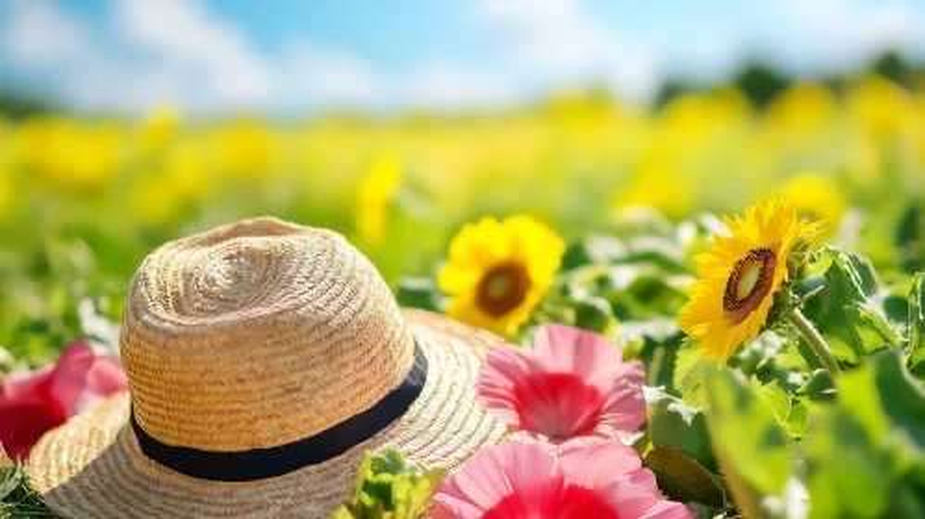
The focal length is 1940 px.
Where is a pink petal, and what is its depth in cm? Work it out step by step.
Position in the image: (575, 353)
Opposite edges: (534, 340), (620, 364)
Apparent size = sqrt((620 - 534)^2 + (364 - 340)^2) = 89 px
Actual size: about 5.9 cm
Distance = focal length * actual size / apparent size = 1940 * 5.9 / 89 = 128.6 cm
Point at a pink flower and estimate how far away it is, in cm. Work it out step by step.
Position in the image: (564, 388)
Opposite edges: (479, 379), (642, 395)
Apparent size = sqrt((642 - 479)^2 + (395 - 379)^2) = 164 px
Actual size: about 10.7 cm
Distance = focal length * actual size / apparent size = 1940 * 10.7 / 164 = 126.6 cm
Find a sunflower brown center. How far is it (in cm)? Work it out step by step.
Position in the image: (749, 282)
Opposite edges: (731, 317), (768, 249)
Apparent size = sqrt((768 - 731)^2 + (317 - 249)^2) = 77 px
Actual size: about 4.6 cm
Distance = focal length * actual size / apparent size = 1940 * 4.6 / 77 = 115.9 cm
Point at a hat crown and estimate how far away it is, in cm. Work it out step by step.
Position in the image: (258, 336)
Opposite edges: (125, 354), (403, 321)
Apparent size = sqrt((403 - 125)^2 + (354 - 321)^2) = 280 px
Actual size: about 18.2 cm
Distance = focal length * actual size / apparent size = 1940 * 18.2 / 280 = 126.1 cm
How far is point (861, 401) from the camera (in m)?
0.93
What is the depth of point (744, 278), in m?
1.15
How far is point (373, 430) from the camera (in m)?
1.26
